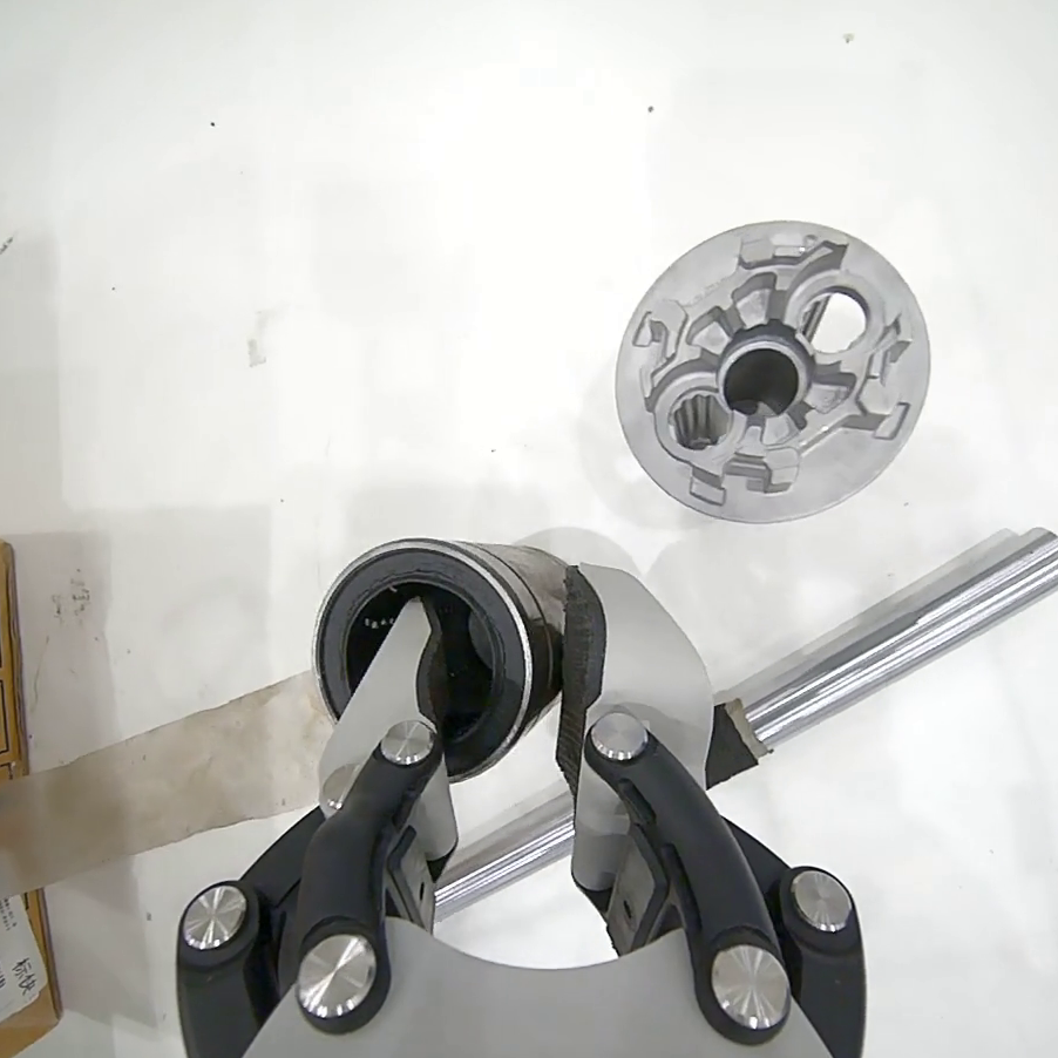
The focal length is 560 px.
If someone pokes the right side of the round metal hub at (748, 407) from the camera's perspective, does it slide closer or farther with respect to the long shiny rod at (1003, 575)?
farther

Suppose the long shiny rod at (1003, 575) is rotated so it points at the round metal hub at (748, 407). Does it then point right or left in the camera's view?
left

